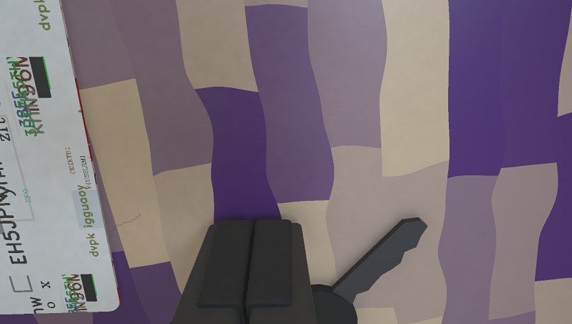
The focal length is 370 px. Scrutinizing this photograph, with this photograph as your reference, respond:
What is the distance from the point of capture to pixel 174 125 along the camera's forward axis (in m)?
0.083

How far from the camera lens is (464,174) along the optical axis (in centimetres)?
8.8

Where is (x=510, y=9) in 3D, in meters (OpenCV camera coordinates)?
(0.046, -0.031, 0.076)

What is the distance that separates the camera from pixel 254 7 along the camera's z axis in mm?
75

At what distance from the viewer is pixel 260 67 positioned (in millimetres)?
79

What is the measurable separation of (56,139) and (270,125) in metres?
0.047

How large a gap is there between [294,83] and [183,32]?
0.083 feet

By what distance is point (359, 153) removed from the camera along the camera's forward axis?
0.086 m

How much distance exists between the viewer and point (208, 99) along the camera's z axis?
0.265 feet

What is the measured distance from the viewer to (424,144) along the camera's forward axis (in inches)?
3.36

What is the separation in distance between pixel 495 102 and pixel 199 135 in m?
0.066

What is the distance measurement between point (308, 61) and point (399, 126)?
0.025 metres

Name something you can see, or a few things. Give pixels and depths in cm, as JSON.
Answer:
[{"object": "key", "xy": [365, 274], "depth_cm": 9.4}]

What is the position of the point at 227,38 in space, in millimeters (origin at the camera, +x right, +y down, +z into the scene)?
(-12, -25, 77)

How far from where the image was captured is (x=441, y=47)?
0.257ft
